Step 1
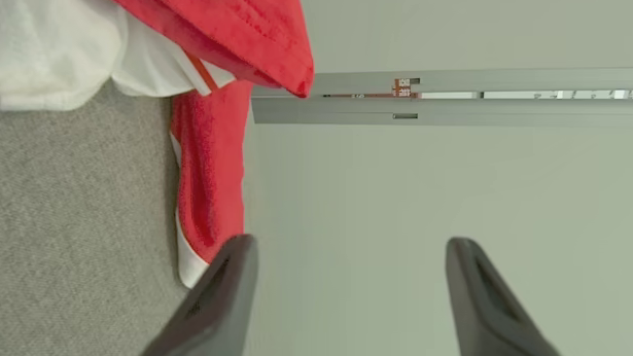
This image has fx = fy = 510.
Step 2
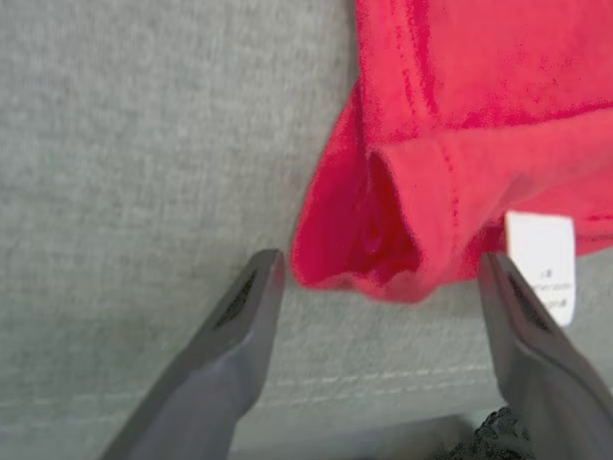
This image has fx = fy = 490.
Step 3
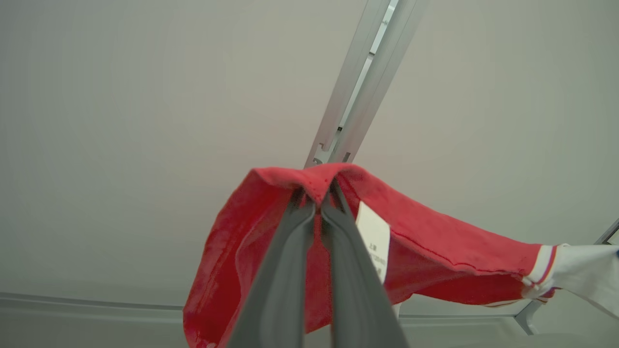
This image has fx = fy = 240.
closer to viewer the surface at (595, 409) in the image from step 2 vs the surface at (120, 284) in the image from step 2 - the surface at (595, 409) in the image from step 2
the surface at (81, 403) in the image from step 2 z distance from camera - 10 cm
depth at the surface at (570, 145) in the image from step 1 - 70 cm
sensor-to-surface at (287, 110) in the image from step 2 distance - 12 cm
